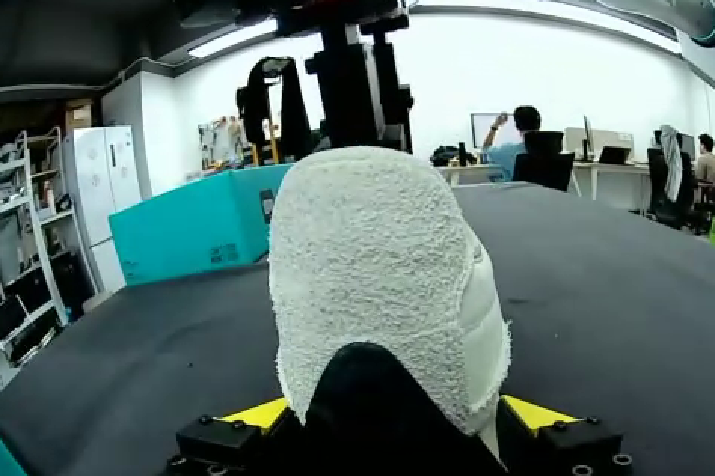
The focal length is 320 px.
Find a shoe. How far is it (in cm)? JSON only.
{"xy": [382, 273], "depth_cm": 8.3}
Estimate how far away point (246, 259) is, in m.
0.421
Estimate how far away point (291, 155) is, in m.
2.260
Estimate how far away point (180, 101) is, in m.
2.656
